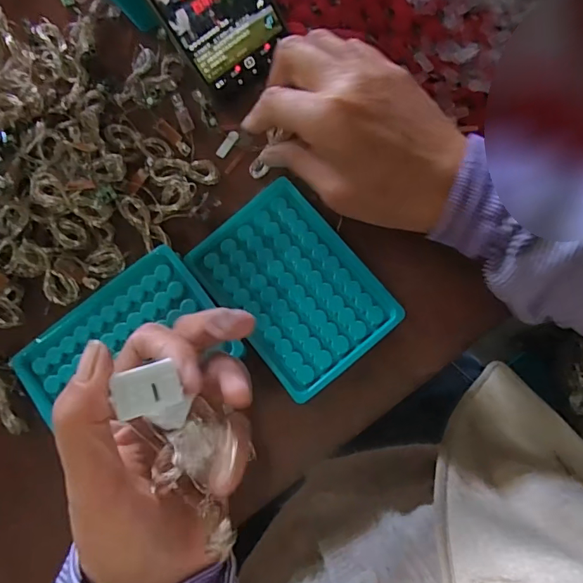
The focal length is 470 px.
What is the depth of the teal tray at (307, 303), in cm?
33.4
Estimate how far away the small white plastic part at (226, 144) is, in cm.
36.7
